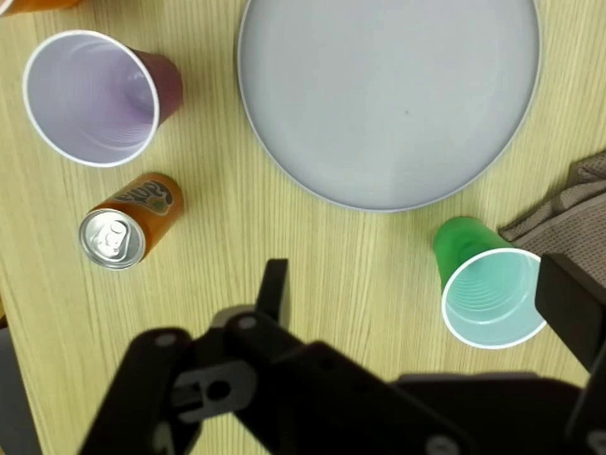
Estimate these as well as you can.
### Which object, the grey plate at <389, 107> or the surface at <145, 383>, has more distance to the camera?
The grey plate at <389, 107>

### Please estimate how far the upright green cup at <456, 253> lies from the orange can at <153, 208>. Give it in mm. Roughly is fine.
Around 264 millimetres

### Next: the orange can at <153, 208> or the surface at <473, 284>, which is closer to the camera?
The orange can at <153, 208>

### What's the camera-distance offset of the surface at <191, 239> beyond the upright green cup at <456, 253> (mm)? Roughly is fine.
Around 99 millimetres

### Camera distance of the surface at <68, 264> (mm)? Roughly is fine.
Around 510 millimetres

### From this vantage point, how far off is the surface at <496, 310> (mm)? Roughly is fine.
Around 434 millimetres

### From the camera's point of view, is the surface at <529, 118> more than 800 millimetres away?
Nope

